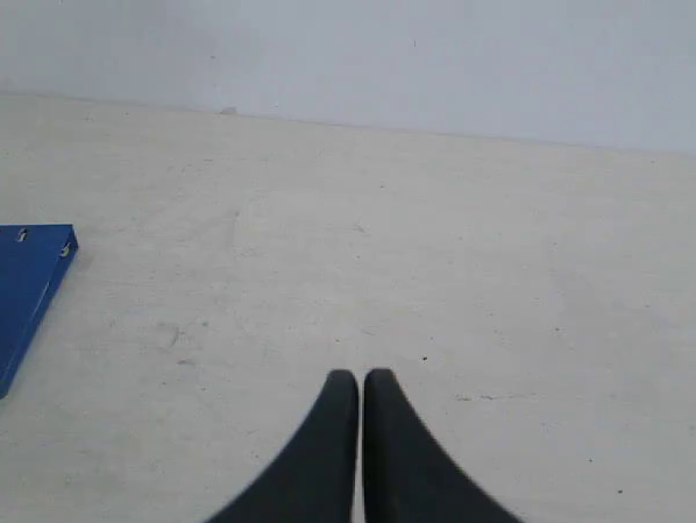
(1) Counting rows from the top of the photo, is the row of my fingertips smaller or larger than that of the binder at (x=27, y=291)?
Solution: The row number is larger for the fingertips.
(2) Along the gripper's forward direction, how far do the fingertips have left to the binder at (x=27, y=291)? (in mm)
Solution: Something like 253 millimeters.
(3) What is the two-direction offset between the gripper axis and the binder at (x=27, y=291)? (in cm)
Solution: Move the gripper 22.4 centimeters to the left and 8.5 centimeters down.
